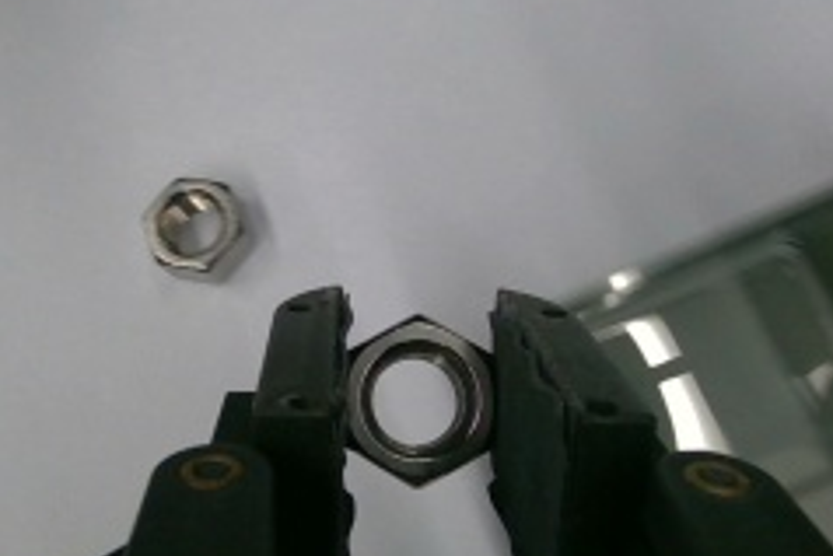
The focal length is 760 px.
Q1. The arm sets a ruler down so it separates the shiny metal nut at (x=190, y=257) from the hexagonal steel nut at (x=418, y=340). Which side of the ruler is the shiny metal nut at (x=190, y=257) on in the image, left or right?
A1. Left.

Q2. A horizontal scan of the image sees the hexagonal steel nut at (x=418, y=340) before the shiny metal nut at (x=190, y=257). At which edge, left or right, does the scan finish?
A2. Left.

